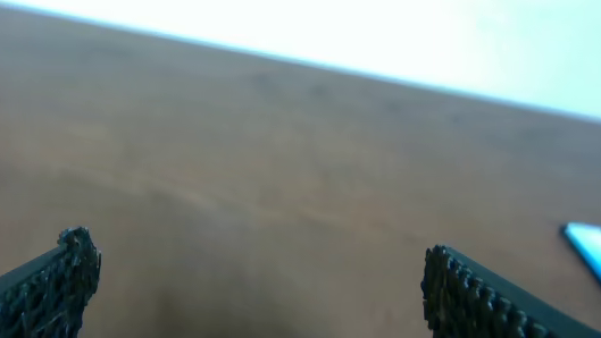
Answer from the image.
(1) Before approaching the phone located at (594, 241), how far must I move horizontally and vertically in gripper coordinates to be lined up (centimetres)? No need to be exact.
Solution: 32 centimetres to the right; 18 centimetres down
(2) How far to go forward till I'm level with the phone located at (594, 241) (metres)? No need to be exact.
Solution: 0.20 metres
